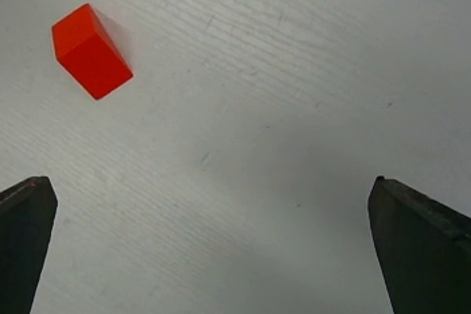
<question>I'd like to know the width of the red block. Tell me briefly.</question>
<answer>That'd be about 0.027 m.</answer>
